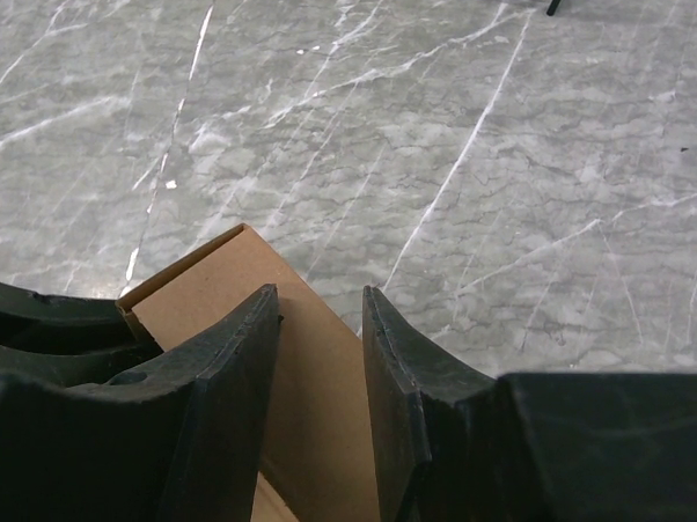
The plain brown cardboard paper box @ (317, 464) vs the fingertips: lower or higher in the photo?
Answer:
Lower.
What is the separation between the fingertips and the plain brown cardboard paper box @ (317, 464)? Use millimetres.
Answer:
49 mm.
